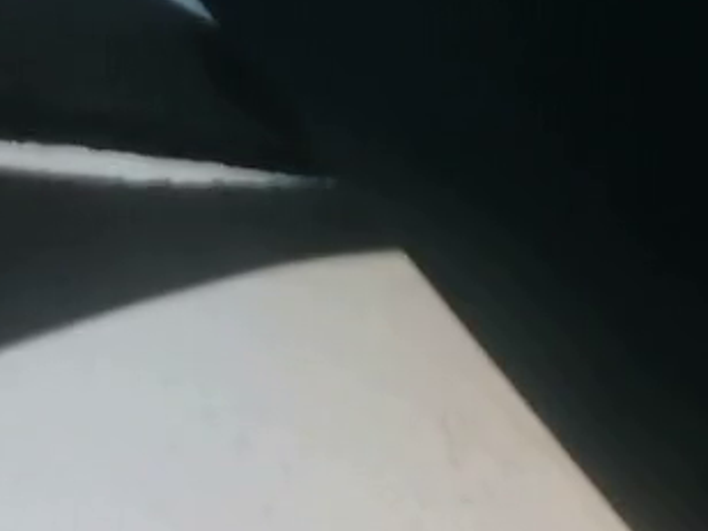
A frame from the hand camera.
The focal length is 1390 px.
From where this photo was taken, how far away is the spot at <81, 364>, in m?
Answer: Its depth is about 0.198 metres.
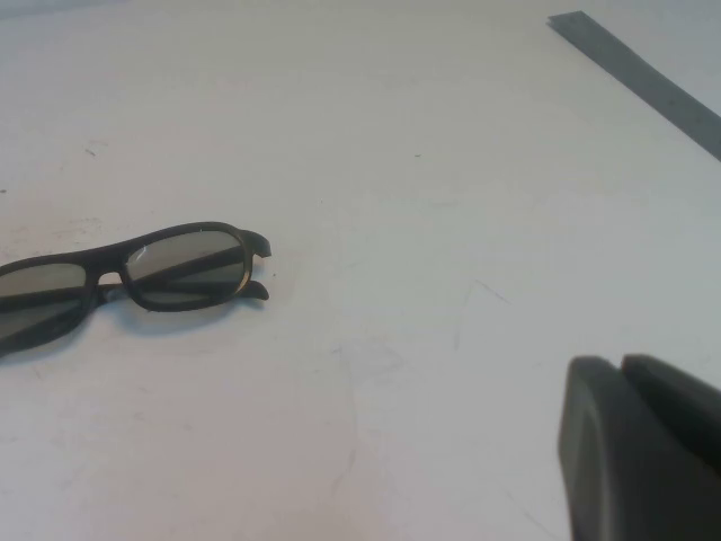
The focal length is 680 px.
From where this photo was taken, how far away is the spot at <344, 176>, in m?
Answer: Its depth is about 0.457 metres.
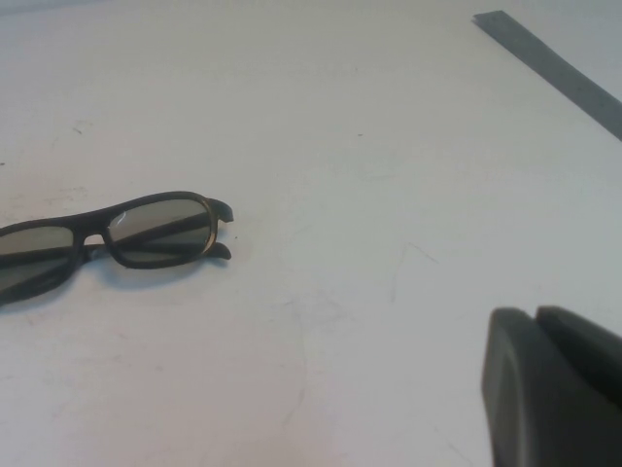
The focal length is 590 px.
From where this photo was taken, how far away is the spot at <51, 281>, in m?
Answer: Its depth is about 0.364 metres.
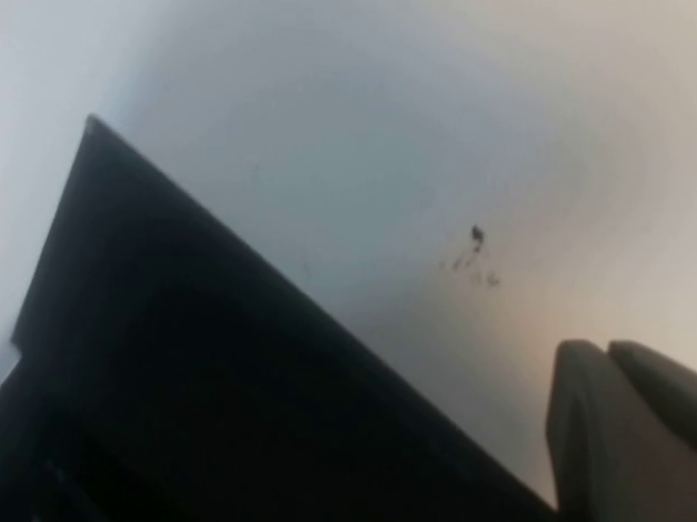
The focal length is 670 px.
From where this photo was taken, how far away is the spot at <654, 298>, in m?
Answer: Its depth is about 0.176 metres.
